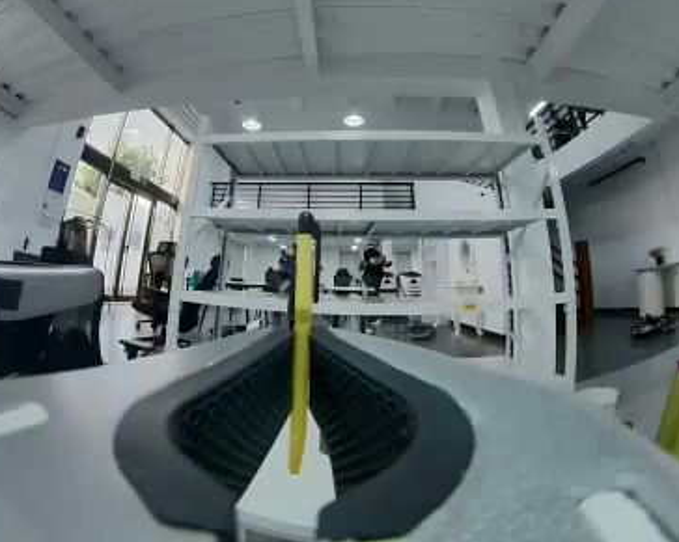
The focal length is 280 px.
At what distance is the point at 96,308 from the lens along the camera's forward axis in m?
1.28

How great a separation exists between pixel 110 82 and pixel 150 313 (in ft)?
7.22

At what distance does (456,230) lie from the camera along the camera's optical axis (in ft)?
5.45

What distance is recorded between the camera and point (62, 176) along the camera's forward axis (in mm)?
2811

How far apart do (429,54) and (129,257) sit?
6086 millimetres

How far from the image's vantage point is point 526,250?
1687 mm

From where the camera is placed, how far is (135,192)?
470.4 centimetres

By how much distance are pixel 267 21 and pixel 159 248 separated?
3032mm

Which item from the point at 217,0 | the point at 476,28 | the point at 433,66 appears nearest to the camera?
the point at 217,0

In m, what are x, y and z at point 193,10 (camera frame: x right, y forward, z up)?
(-0.970, 1.198, 1.703)

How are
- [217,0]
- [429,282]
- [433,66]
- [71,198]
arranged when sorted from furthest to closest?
[429,282] → [71,198] → [433,66] → [217,0]

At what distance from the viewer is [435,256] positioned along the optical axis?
5.46 m

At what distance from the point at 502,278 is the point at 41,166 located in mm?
6356

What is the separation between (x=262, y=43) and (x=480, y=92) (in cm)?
180.6

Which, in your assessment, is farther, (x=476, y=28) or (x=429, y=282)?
(x=429, y=282)

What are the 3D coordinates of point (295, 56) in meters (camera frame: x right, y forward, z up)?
(-0.314, 1.761, 1.655)

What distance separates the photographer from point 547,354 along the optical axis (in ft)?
5.42

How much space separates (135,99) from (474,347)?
4.61 metres

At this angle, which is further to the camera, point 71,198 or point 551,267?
point 71,198

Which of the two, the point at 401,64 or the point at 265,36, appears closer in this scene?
the point at 265,36

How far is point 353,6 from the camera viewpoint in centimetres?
131.5

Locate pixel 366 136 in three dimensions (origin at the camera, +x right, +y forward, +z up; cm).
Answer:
(14.5, 126.6, 64.2)

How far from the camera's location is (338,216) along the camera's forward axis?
124.5 centimetres
